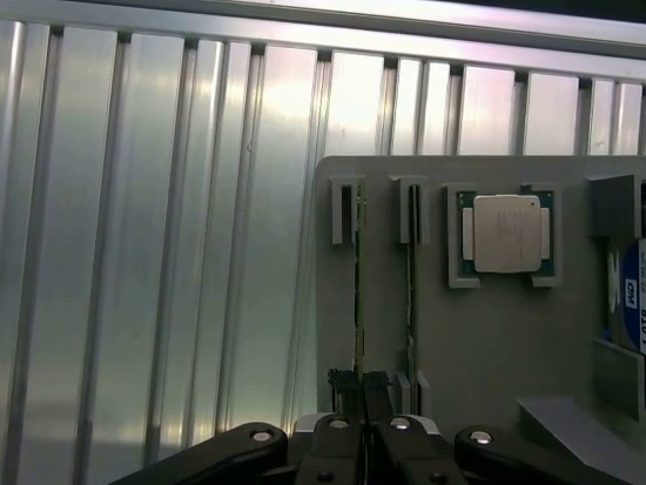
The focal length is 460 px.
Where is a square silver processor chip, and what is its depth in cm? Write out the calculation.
Pixel: (507, 220)
Edges: (507, 196), (508, 273)
Span in the image = sqrt((508 - 507)^2 + (273 - 196)^2) = 77 px
Real span ≈ 4.3 cm
Distance from the camera = focal length * real span / span in the image = 460 * 4.3 / 77 = 25.7 cm
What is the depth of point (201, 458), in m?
0.090
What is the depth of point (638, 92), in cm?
27.9
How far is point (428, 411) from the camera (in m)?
0.248
